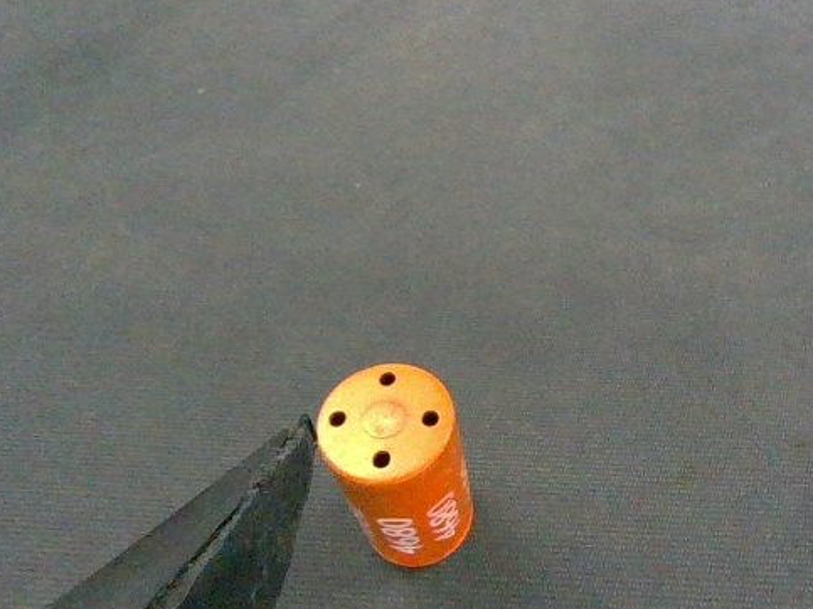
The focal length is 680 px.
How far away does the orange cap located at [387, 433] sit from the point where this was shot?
about 22.1cm
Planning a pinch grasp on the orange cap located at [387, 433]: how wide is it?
about 4.1cm
